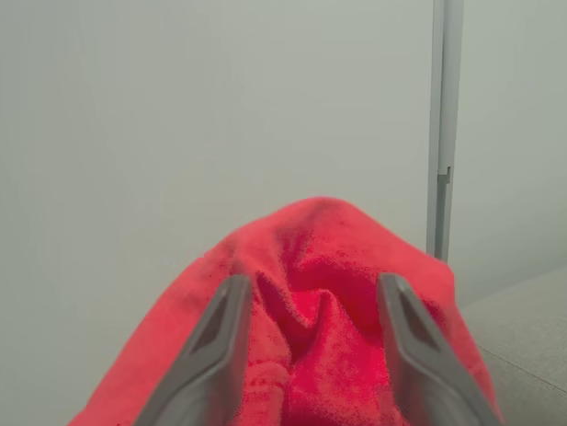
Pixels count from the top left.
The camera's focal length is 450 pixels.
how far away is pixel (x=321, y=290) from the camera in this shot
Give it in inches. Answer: 4.7 inches
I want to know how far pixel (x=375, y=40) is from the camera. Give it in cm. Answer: 78.3 centimeters
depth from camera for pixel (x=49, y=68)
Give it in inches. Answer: 22.9 inches
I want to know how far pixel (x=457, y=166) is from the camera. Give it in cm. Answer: 92.9 centimeters
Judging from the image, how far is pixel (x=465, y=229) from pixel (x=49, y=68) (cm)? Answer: 82.9 centimeters
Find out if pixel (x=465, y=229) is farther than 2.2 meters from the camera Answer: No
